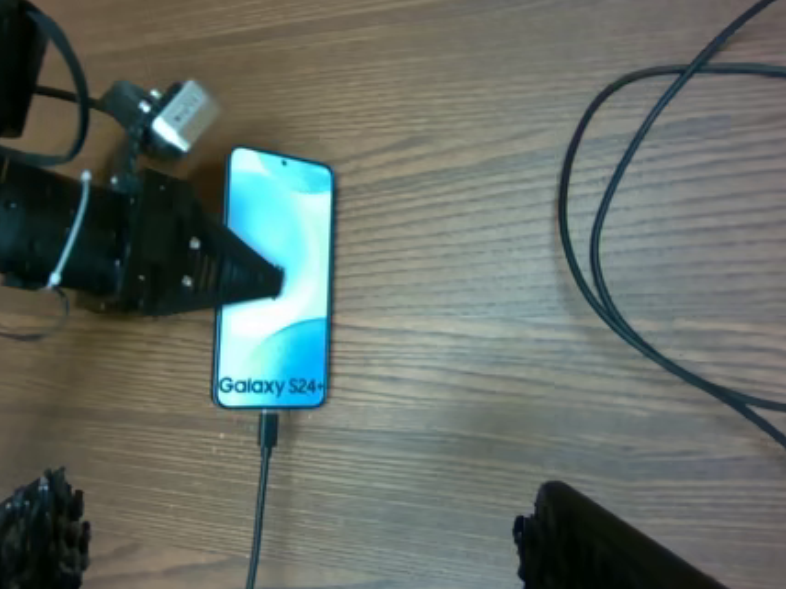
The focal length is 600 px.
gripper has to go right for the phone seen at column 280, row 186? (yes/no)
No

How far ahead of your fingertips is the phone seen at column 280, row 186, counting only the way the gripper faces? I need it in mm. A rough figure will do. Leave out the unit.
316

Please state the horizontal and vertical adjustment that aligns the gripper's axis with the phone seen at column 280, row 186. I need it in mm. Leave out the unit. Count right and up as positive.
[-25, -29]

